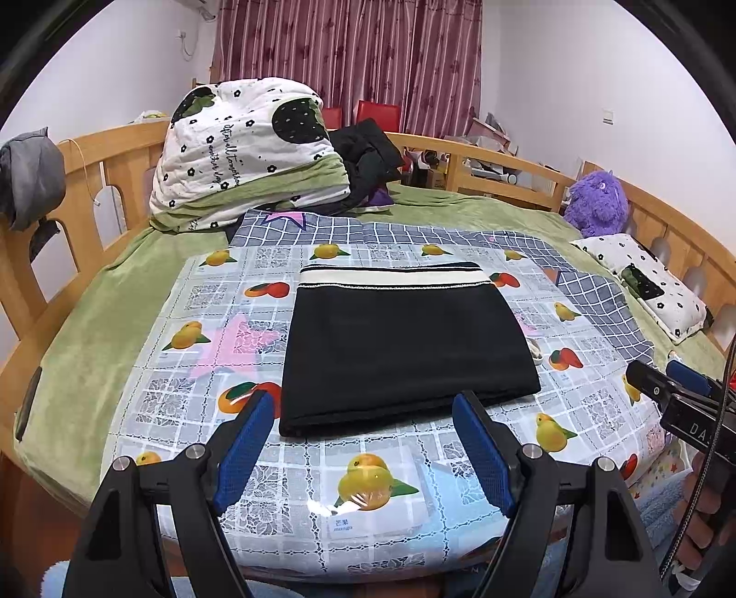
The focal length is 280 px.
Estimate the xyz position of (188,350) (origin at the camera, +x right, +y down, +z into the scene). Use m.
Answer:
(-0.259, 0.045, 0.361)

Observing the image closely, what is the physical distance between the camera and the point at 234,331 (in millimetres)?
402

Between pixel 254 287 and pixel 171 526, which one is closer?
pixel 171 526

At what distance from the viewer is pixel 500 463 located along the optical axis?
0.231 ft

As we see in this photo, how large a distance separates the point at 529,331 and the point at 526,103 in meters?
2.25

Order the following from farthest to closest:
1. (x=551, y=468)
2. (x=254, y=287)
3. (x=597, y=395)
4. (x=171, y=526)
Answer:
(x=254, y=287)
(x=597, y=395)
(x=171, y=526)
(x=551, y=468)

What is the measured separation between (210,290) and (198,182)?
434mm

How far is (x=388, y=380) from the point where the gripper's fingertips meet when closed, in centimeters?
18.4

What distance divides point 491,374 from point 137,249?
2.986 feet

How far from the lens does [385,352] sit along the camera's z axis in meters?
0.34

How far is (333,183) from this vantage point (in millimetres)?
733

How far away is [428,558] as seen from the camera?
0.616 ft

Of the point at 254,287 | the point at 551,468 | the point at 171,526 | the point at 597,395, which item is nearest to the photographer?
the point at 551,468

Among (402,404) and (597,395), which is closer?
(402,404)

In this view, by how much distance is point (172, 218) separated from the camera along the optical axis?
0.69 m

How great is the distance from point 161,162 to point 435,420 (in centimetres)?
104.2

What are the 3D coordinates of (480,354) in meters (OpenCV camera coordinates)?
(0.154, 0.046, 0.348)

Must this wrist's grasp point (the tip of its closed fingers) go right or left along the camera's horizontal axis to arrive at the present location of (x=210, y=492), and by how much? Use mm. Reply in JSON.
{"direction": "left", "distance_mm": 41}

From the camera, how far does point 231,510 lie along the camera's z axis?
0.20 metres

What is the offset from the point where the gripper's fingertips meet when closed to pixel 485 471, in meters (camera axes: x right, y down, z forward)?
(0.041, 0.015, -0.053)

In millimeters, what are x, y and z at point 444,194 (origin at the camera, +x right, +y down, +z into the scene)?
(346, -538, 1094)

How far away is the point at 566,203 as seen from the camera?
1.18 meters

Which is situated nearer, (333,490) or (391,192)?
(333,490)

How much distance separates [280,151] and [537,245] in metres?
0.83

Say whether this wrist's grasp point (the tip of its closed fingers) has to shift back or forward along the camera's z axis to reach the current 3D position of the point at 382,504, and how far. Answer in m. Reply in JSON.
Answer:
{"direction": "forward", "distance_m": 0.099}

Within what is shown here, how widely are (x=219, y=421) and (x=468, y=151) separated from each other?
1304 millimetres

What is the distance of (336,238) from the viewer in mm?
692
